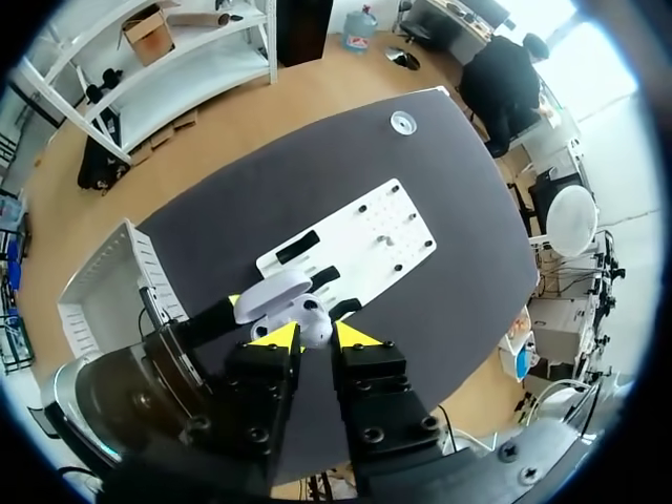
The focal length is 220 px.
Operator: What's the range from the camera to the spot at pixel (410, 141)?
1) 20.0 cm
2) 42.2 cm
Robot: 2
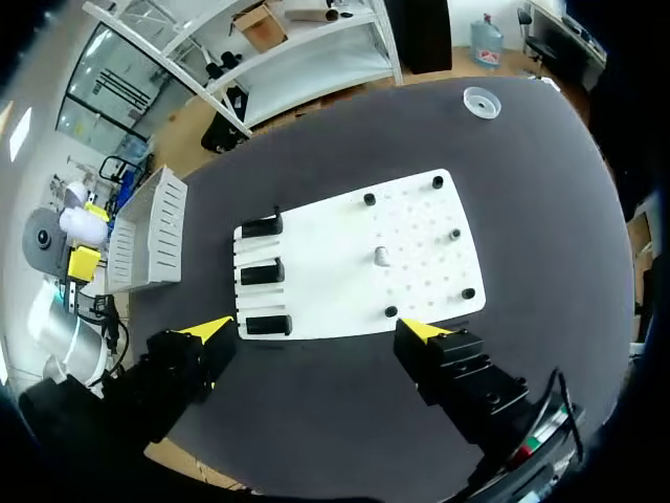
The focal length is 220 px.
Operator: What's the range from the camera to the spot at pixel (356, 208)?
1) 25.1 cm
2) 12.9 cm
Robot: 1
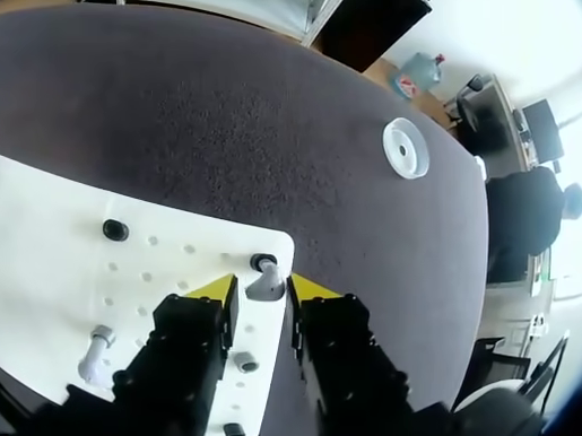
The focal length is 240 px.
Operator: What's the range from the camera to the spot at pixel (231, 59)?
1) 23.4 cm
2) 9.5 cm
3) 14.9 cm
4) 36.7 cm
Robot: 3
